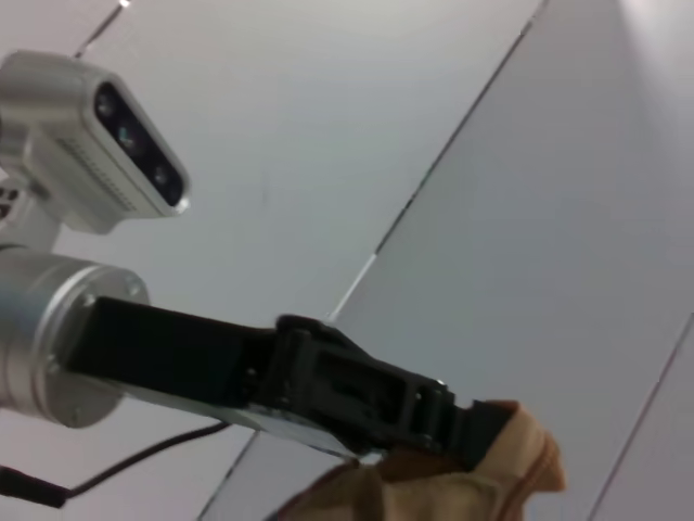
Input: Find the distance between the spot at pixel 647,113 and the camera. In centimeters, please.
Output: 67.3cm
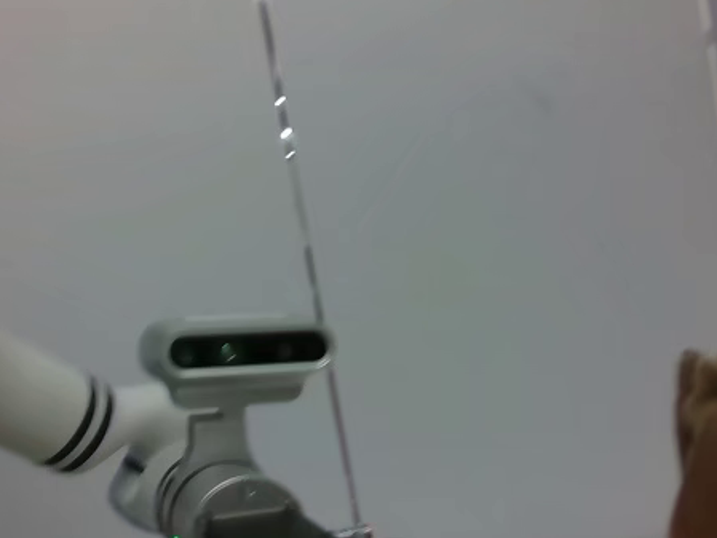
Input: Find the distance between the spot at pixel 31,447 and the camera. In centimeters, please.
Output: 54.6cm
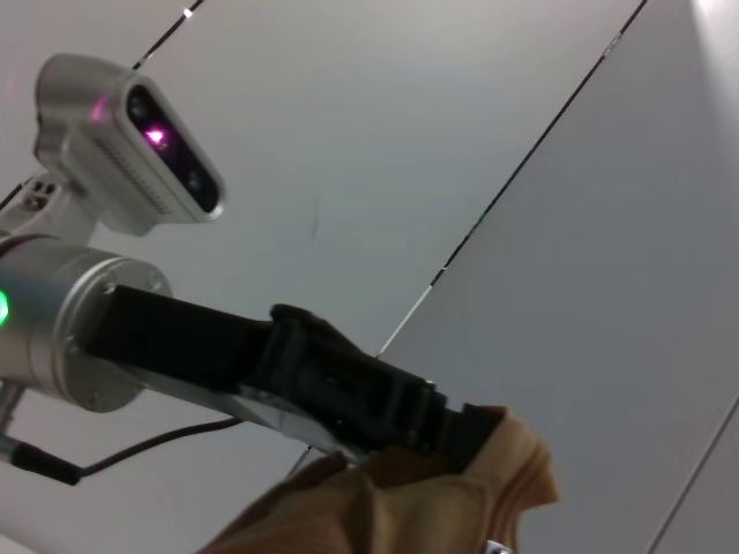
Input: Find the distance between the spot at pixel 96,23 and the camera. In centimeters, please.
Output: 67.5cm
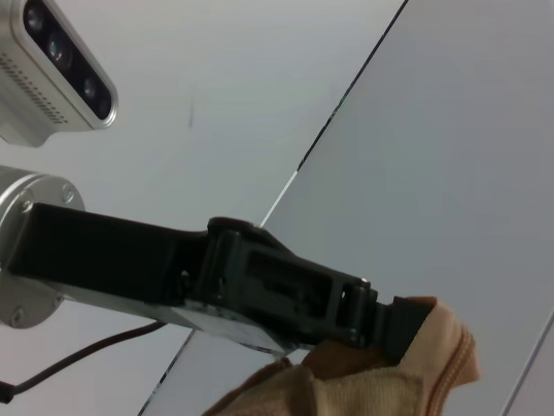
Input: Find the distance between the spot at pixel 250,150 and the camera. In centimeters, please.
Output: 76.4cm
